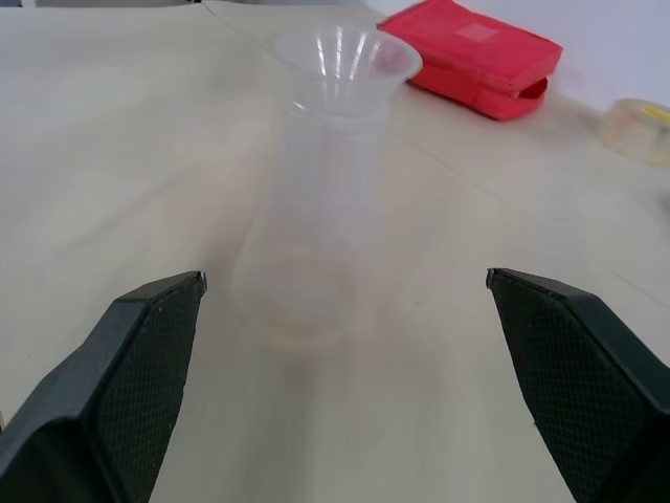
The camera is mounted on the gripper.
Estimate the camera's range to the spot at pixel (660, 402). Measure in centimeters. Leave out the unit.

5.5

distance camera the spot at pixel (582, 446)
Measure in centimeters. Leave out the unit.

6.6

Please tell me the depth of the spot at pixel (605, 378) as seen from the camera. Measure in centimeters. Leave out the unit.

6.2

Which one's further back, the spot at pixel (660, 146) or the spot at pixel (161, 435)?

spot at pixel (660, 146)

